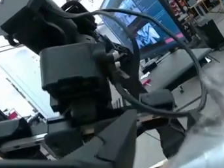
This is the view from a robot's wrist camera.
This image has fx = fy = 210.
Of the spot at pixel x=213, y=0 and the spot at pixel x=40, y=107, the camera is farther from the spot at pixel x=213, y=0.
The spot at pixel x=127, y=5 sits 102.5 centimeters from the camera.
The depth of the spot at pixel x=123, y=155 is 7.5 centimeters.
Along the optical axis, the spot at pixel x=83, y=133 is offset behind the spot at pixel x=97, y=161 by 14.3 centimeters.
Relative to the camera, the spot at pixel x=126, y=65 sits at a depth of 51.4 centimeters.
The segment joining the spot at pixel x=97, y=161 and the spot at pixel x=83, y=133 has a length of 14.7 centimeters.
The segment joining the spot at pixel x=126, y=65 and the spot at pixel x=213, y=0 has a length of 605.7 centimeters.
